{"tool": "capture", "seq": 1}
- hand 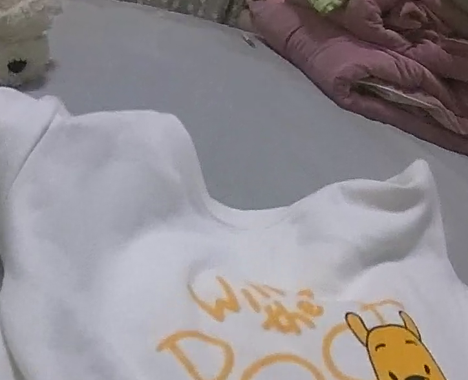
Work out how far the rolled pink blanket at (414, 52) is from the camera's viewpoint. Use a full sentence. Relative to the camera, the rolled pink blanket at (414, 52) sits at a depth of 0.851 m.
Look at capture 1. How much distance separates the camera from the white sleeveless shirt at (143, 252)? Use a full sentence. The z-distance from the camera to the white sleeveless shirt at (143, 252) is 0.209 m.
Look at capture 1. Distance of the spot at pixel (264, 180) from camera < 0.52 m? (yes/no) yes
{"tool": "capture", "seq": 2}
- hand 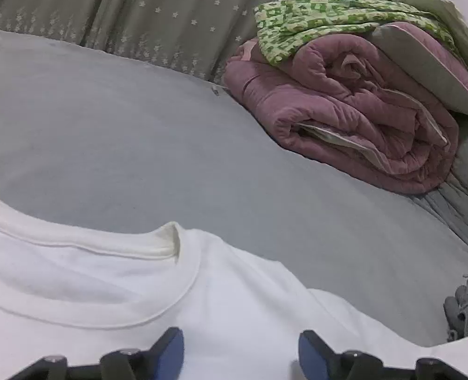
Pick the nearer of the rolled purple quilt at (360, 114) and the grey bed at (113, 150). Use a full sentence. Comparing the rolled purple quilt at (360, 114) and the grey bed at (113, 150), the smaller distance from the camera belongs to the grey bed.
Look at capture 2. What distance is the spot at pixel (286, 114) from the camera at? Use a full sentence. The scene depth at the spot at pixel (286, 114) is 0.662 m.
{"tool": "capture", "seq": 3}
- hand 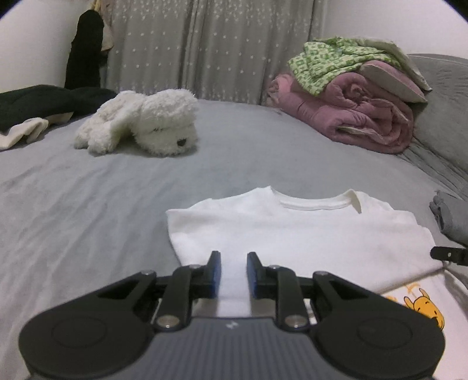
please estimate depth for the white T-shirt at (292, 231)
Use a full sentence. Measured from the camera, the white T-shirt at (292, 231) is 0.207 m away.
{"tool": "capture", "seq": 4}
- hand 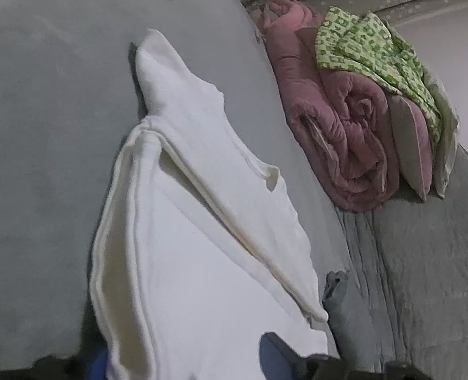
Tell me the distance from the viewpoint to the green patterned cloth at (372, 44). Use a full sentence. The camera sees the green patterned cloth at (372, 44) at a depth of 1.074 m.
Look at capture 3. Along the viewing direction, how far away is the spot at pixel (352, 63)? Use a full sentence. The camera sees the spot at pixel (352, 63) at a depth of 0.629 m.
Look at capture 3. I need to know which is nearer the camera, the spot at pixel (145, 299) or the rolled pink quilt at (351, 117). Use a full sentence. When the spot at pixel (145, 299) and the rolled pink quilt at (351, 117) are compared by distance to the camera, the closer is the spot at pixel (145, 299).
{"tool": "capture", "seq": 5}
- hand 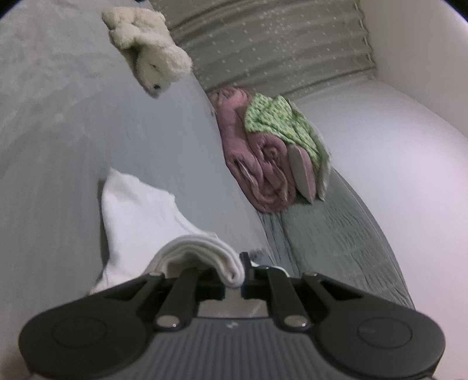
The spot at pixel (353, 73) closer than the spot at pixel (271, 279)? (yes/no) no
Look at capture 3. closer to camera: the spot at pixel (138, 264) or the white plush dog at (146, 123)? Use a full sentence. Of the spot at pixel (138, 264) and the white plush dog at (146, 123), the camera is closer to the spot at pixel (138, 264).
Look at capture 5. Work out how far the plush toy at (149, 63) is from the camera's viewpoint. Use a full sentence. The estimated depth of the plush toy at (149, 63) from the camera is 0.355 m.
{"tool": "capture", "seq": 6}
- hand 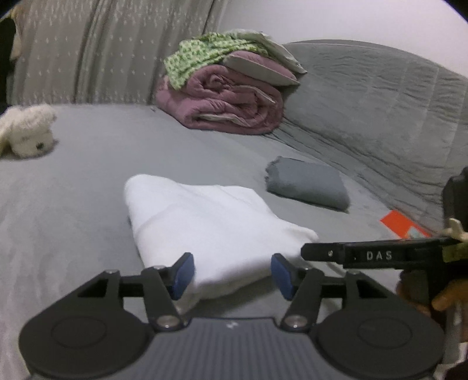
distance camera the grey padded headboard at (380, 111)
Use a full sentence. Along the camera's viewing axis, the grey padded headboard at (380, 111) is 0.627 m out.
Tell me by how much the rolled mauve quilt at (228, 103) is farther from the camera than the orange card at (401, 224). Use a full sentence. The depth gap between the orange card at (401, 224) and the farther rolled mauve quilt at (228, 103) is 0.387 m.
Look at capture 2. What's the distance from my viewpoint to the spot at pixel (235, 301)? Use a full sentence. The spot at pixel (235, 301) appears at a camera distance of 0.174 m.
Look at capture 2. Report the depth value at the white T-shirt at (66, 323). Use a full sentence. The image puts the white T-shirt at (66, 323) at a depth of 0.127 m.
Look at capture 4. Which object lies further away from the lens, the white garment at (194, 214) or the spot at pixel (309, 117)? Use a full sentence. Checking the white garment at (194, 214) against the spot at pixel (309, 117), the farther from the camera turns out to be the spot at pixel (309, 117).
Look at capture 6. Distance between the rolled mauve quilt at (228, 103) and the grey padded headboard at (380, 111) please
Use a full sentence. The real-world distance between the rolled mauve quilt at (228, 103) and the grey padded headboard at (380, 111) is approximately 0.631 m.
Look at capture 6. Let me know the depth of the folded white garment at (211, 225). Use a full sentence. The scene depth at the folded white garment at (211, 225) is 0.204 m.
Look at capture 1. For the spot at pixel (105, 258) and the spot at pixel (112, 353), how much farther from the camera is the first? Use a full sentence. From the viewpoint, the spot at pixel (105, 258) is farther than the spot at pixel (112, 353) by approximately 0.039 m.
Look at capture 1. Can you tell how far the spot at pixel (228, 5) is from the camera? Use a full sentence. The spot at pixel (228, 5) is at a depth of 2.185 m.
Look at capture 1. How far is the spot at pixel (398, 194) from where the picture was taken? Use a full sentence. The camera sees the spot at pixel (398, 194) at a depth of 0.292 m.
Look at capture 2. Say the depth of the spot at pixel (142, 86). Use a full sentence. The image puts the spot at pixel (142, 86) at a depth of 0.695 m.
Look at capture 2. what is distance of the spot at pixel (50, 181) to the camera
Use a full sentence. The distance between the lens and the spot at pixel (50, 181) is 0.229 m.
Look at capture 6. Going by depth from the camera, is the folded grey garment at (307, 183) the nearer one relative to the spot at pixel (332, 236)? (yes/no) no
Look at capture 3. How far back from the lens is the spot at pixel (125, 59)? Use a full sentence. The spot at pixel (125, 59) is at a depth of 1.587 m.
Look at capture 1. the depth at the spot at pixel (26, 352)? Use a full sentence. The camera is separated from the spot at pixel (26, 352) by 0.141 m.
